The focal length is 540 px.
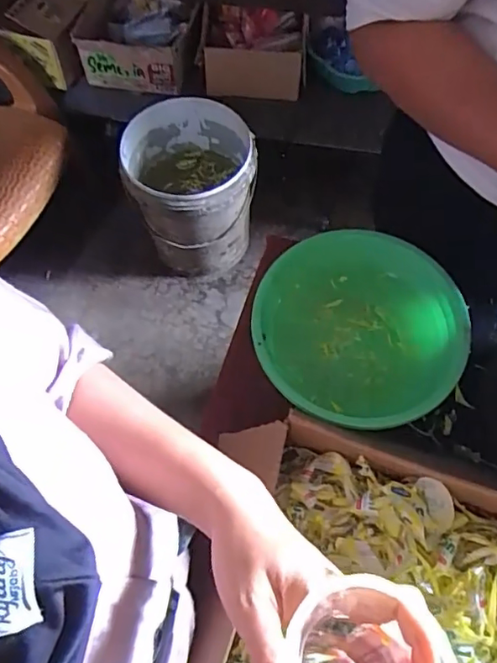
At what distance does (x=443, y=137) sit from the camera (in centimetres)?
48.6

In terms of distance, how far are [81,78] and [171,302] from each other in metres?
0.61

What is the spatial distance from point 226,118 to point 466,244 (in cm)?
71.0

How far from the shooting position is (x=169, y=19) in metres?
1.28

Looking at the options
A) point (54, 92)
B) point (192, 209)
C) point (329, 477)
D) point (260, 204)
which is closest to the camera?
point (329, 477)

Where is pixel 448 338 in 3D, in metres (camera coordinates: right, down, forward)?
(0.229, 0.007, 0.613)

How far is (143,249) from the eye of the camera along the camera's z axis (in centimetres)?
158.0

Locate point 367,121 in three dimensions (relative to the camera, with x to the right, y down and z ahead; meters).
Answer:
(0.295, -0.521, 1.317)

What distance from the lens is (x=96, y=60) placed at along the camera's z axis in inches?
51.15

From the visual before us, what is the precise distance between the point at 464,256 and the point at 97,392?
1305mm

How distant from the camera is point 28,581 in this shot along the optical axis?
8.26 inches

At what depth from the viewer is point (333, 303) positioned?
2.153 feet

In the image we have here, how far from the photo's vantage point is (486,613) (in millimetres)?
477

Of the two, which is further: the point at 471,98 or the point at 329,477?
the point at 329,477

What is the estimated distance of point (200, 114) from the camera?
128.5 cm

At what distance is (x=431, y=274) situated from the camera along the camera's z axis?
62.2cm

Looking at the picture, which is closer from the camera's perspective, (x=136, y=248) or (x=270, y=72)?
(x=270, y=72)

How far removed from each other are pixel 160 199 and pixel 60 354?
86.2 cm

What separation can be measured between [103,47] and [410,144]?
76.2 centimetres

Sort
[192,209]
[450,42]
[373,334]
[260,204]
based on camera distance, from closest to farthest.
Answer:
[450,42], [373,334], [192,209], [260,204]

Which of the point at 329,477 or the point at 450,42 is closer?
the point at 450,42

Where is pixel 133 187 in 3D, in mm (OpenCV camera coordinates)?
(-248, -312, 1172)

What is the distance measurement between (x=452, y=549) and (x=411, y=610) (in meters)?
0.30
